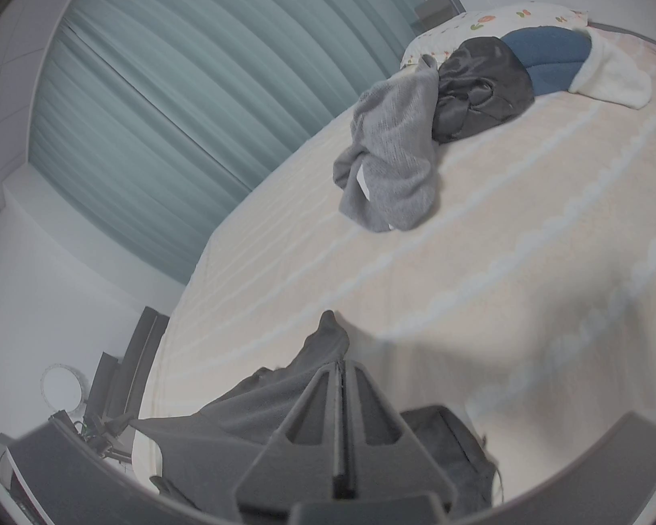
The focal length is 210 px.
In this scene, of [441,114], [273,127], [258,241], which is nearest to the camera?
[441,114]

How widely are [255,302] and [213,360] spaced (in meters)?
0.157

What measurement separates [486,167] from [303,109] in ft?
4.316

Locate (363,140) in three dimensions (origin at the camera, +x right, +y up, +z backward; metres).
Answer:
(0.046, 0.159, -0.245)

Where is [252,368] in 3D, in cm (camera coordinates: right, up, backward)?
(-10.7, -15.0, -26.8)

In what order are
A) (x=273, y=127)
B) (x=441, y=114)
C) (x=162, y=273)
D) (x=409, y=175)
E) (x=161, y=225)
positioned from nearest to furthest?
(x=409, y=175) < (x=441, y=114) < (x=273, y=127) < (x=161, y=225) < (x=162, y=273)

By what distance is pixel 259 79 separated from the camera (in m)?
0.984

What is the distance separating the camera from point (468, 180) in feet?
0.626

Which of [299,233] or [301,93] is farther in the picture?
[301,93]

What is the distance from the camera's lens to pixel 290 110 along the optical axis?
112.5 centimetres

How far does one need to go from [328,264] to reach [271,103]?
1335 mm

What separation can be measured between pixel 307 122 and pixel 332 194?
1.101 metres

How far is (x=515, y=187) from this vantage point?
147 mm

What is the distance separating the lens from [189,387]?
388 millimetres

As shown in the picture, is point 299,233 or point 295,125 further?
point 295,125

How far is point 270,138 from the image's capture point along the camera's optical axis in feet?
4.066

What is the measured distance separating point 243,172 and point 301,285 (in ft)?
4.627

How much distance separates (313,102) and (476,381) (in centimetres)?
147.1

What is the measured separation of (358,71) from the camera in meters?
0.967

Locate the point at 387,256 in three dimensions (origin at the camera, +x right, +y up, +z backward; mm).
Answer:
(63, 6, -216)

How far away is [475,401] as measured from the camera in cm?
9.9

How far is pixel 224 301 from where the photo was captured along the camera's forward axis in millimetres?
487

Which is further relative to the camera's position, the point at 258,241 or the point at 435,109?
the point at 258,241
